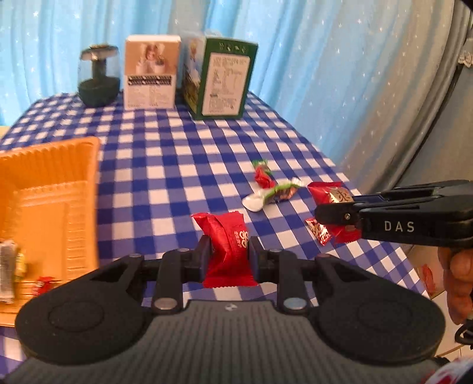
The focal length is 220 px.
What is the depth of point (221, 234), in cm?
14.8
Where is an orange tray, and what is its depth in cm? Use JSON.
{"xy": [48, 183], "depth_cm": 27.2}
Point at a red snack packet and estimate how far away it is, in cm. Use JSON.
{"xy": [229, 264], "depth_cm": 14.1}
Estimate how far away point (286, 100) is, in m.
0.857
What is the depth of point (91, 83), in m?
0.460
